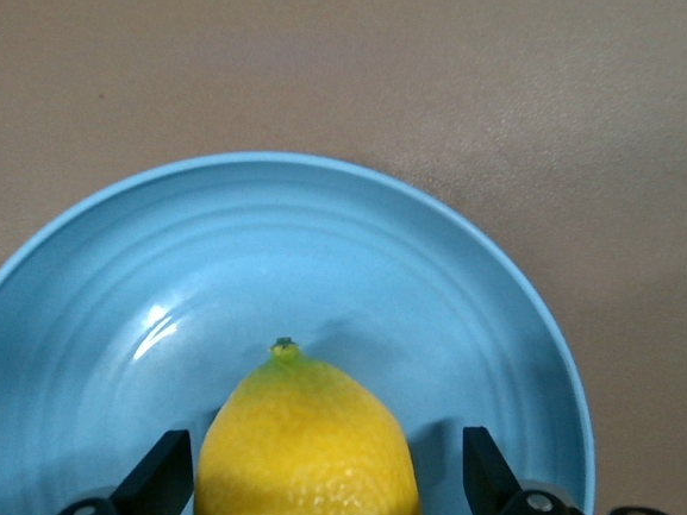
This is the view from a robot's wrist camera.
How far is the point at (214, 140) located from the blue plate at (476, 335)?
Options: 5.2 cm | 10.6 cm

10.6 cm

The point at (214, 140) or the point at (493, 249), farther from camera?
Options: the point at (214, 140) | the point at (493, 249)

the point at (214, 140)

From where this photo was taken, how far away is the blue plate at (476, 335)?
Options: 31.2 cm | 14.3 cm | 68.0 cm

14.3 cm

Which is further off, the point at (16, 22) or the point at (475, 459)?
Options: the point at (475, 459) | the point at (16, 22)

the point at (16, 22)

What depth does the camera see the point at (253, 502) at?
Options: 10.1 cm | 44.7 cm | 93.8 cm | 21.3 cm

10.1 cm

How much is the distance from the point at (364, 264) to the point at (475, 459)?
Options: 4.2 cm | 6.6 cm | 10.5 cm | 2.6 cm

6.6 cm

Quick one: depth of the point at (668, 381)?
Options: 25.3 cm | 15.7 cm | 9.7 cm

15.7 cm

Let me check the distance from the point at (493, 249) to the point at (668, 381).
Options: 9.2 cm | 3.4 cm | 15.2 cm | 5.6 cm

9.2 cm

